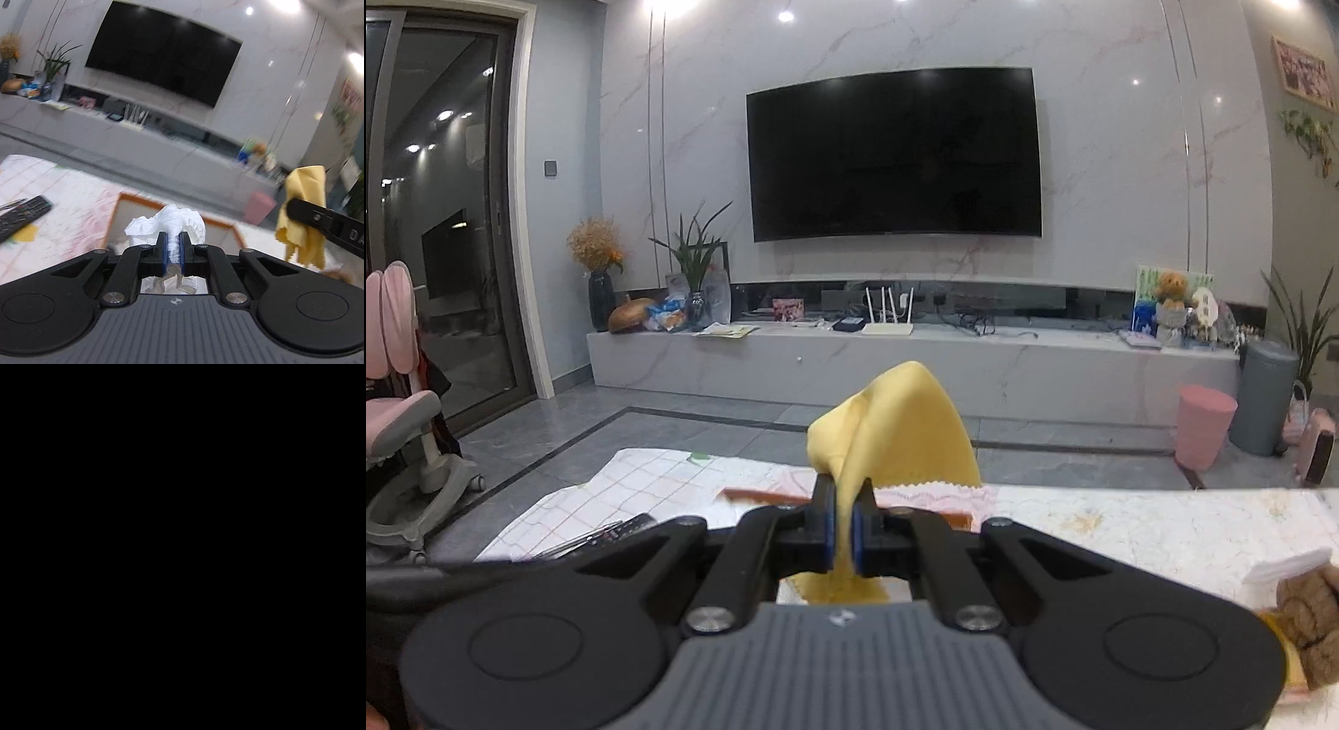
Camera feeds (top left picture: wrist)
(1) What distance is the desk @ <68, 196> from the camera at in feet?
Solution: 1.5 ft
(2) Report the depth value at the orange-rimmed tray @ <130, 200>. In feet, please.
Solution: 1.1 ft
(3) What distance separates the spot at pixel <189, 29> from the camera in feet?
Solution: 4.7 ft
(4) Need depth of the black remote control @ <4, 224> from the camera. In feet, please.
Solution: 0.9 ft
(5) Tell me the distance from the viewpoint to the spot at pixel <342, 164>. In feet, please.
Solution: 7.0 ft
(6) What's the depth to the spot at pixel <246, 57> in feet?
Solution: 5.4 ft
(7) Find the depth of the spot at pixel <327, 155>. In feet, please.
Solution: 6.8 ft
